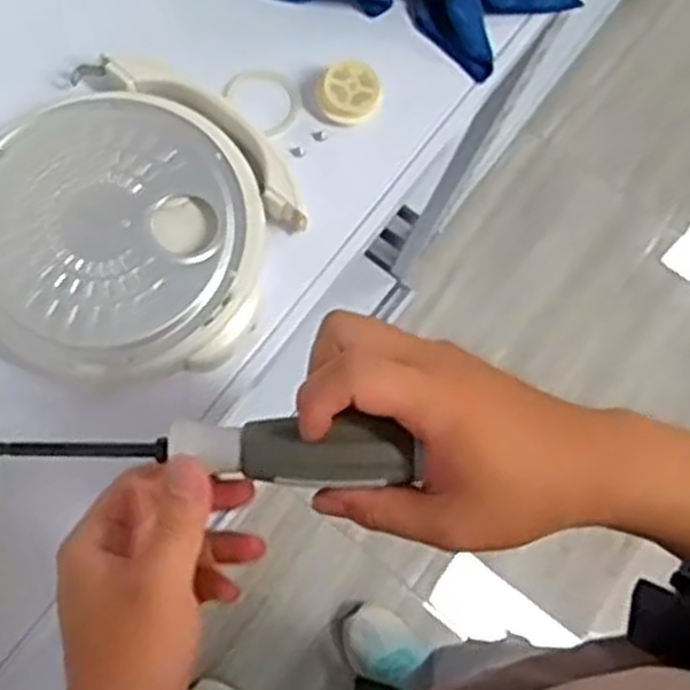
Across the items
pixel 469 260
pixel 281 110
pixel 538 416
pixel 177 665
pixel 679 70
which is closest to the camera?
pixel 177 665

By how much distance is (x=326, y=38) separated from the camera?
713 mm

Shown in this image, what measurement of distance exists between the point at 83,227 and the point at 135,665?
0.299 meters

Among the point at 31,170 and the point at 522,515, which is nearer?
the point at 522,515

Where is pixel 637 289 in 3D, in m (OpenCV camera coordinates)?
(0.582, -0.118, 1.910)

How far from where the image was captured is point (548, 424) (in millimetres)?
408

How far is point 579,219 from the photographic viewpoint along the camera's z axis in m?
1.856

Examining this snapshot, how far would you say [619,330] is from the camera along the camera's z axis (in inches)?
74.60

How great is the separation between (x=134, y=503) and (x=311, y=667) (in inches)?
46.74

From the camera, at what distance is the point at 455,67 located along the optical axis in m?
0.691

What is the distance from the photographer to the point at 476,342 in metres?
1.806

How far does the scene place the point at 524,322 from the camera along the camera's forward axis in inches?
73.02

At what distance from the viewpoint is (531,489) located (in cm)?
38.8

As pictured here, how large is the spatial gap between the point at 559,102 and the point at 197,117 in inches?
51.37

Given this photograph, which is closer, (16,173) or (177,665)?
(177,665)

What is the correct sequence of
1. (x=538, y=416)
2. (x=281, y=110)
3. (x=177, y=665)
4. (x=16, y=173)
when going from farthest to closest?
1. (x=281, y=110)
2. (x=16, y=173)
3. (x=538, y=416)
4. (x=177, y=665)

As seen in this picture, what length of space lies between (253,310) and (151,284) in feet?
0.240

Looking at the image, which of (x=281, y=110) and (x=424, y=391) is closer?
(x=424, y=391)

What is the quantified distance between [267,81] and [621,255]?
1374mm

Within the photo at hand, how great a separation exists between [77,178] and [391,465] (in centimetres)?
30.9

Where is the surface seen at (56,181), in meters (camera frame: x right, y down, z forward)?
(-0.189, -0.107, 0.569)

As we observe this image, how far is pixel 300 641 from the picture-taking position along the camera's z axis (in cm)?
152.4

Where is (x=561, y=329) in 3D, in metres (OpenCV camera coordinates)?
(0.423, -0.036, 1.873)
